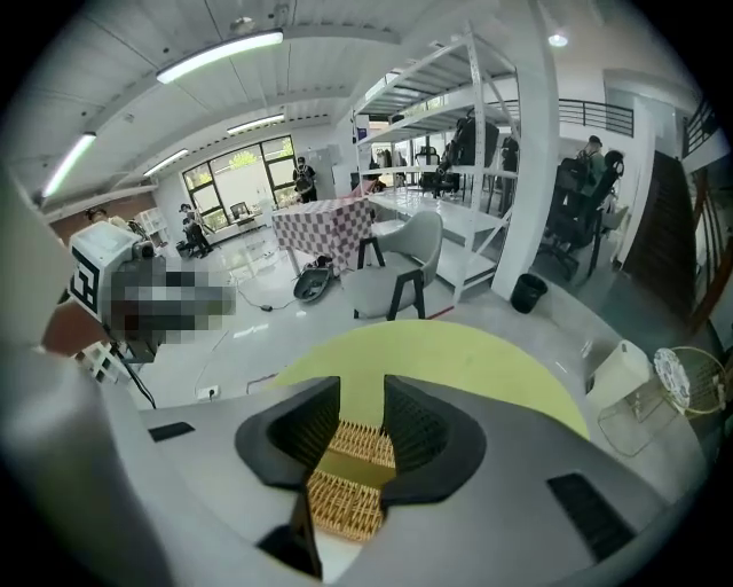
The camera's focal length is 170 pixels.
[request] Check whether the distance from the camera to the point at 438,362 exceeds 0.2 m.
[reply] yes
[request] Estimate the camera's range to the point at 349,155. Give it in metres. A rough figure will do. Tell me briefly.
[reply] Depth: 4.4 m.
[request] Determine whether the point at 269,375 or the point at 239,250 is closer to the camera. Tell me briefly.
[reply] The nearer one is the point at 269,375.
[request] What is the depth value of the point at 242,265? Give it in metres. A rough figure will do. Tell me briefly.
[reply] 2.6 m.
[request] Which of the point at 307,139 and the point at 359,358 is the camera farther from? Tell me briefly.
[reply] The point at 307,139 is farther.
